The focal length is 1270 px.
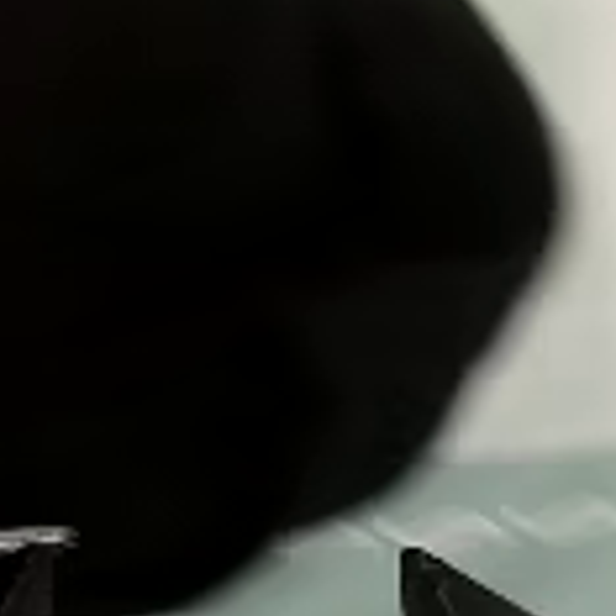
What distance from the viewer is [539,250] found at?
1.108ft

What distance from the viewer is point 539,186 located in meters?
0.335

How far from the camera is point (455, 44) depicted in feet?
1.073

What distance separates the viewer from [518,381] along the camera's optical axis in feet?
1.124

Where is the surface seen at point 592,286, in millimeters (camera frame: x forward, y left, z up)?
(340, -75, 5)

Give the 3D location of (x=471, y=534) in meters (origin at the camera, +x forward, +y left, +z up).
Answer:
(0.347, -0.045, -0.062)

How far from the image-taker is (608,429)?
1.133ft

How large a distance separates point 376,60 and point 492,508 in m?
0.124

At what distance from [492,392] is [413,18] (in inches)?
3.92

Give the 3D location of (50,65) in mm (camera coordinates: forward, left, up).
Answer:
(313, 63, 59)

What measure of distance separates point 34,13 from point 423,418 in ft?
0.473

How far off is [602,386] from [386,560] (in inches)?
2.96

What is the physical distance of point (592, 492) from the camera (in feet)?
1.138

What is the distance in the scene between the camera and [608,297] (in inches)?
13.40

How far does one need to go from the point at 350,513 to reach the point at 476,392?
4.8 centimetres

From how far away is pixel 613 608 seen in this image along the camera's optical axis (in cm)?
35.0

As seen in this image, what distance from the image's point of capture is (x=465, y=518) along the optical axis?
1.136 feet

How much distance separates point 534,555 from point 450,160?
0.363ft
